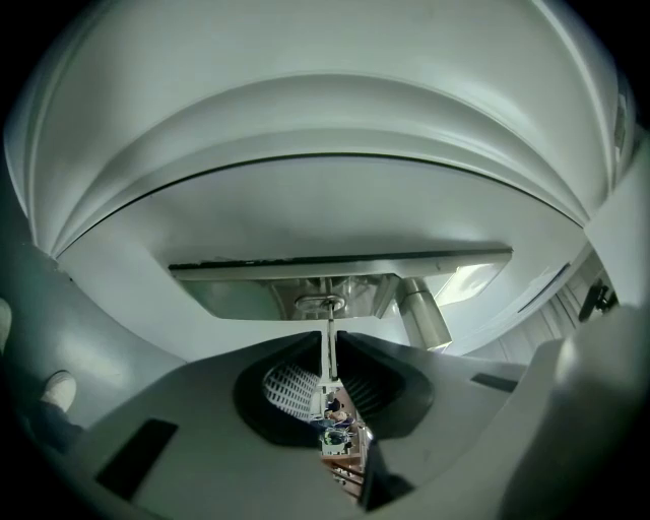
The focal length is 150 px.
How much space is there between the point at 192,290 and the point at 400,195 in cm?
16.4

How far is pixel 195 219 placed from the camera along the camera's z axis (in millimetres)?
72

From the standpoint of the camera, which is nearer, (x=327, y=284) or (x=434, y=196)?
(x=434, y=196)

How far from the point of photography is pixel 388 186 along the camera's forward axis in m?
0.07

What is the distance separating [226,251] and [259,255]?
0.02 metres

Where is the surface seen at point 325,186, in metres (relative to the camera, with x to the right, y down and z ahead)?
(-0.001, -0.033, 0.066)

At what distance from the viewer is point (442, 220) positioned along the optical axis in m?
0.08

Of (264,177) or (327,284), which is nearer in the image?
(264,177)

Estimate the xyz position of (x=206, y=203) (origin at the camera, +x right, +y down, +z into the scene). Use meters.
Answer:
(-0.064, -0.029, 0.066)

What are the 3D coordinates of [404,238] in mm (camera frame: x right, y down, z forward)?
(48, -12, 89)

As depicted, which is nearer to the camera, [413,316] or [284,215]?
[284,215]

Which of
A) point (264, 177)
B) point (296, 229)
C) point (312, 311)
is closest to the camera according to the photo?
point (264, 177)

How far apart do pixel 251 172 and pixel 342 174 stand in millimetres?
41

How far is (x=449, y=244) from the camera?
9.4cm

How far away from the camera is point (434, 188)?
0.215 ft

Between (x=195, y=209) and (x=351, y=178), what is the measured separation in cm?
8.5

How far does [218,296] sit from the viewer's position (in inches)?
4.18

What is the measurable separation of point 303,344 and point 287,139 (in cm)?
9.9

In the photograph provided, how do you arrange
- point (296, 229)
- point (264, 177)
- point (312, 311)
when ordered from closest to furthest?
1. point (264, 177)
2. point (296, 229)
3. point (312, 311)

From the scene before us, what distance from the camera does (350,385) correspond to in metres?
0.08

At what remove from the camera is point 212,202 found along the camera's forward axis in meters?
0.07

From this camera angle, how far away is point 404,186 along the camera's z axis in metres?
0.07
